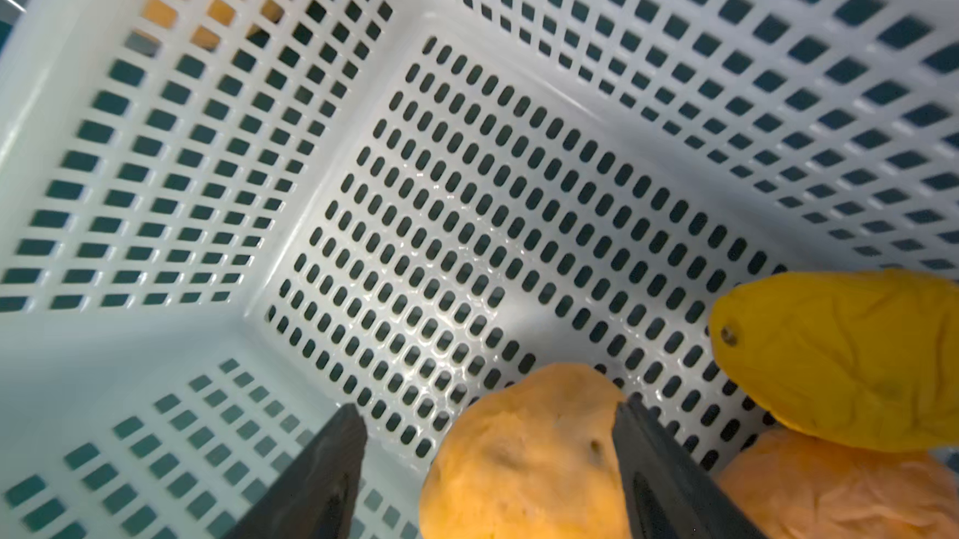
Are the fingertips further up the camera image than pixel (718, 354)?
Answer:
No
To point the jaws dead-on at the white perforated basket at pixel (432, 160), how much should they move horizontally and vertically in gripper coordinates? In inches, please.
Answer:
1.1 in left; 1.1 in up
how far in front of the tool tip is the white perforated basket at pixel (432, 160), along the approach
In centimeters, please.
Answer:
About 12.6 cm
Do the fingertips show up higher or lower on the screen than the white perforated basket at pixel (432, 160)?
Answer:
Lower
